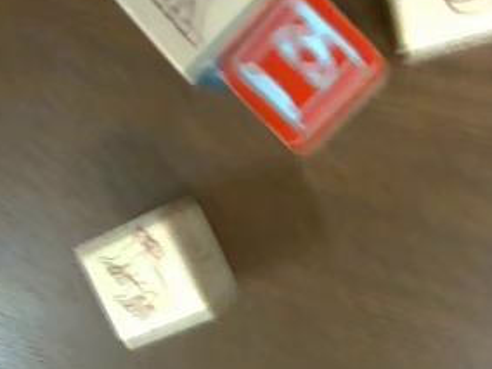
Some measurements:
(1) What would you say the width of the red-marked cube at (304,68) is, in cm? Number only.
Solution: 3.2
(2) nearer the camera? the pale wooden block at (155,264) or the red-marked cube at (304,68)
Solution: red-marked cube
